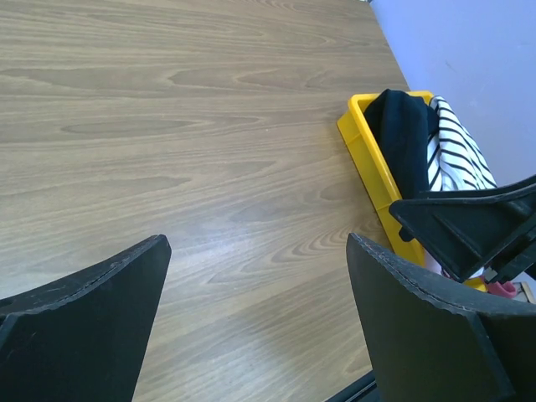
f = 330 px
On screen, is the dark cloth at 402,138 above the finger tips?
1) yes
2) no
1
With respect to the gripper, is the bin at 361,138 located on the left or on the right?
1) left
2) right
2
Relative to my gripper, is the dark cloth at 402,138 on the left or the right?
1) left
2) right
2
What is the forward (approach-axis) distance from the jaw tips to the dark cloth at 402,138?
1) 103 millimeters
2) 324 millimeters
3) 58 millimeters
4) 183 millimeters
2
